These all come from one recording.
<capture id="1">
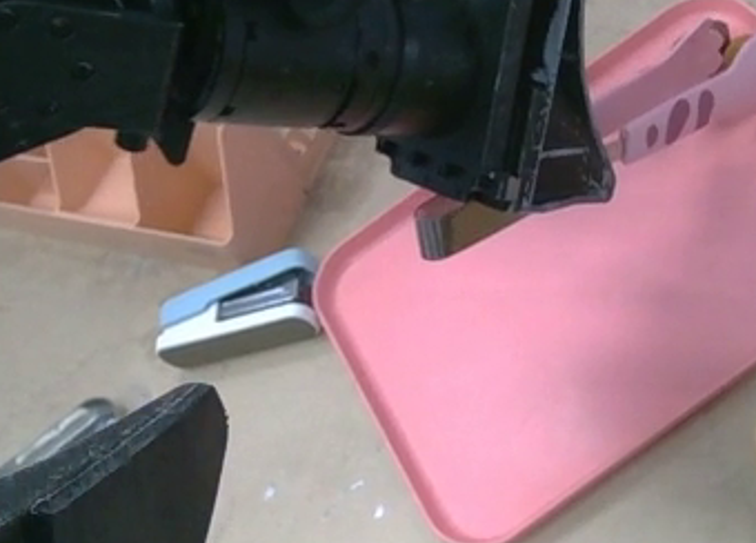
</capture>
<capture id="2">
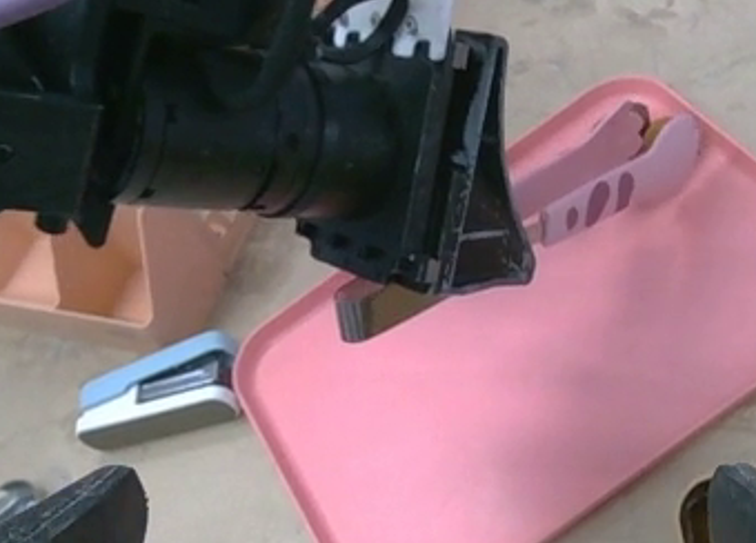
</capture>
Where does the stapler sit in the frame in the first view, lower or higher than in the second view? higher
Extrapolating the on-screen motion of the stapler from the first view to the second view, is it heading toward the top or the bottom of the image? the bottom
